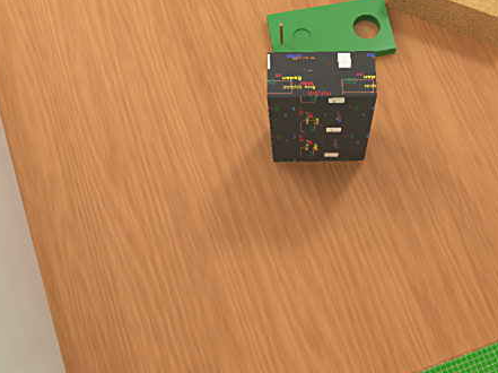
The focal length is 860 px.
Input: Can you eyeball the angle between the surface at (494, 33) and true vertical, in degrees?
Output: roughly 0°
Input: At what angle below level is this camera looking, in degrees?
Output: roughly 72°
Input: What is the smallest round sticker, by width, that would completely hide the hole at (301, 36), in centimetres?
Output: roughly 2.9 cm
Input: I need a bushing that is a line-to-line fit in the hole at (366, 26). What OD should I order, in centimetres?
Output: roughly 4.2 cm
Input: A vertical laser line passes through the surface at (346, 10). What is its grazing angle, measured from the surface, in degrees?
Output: roughly 90°
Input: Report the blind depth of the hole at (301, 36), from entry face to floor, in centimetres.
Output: roughly 0.4 cm
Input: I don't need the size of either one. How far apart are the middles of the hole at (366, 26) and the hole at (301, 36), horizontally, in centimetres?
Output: roughly 10.1 cm
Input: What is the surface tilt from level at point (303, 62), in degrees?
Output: roughly 0°
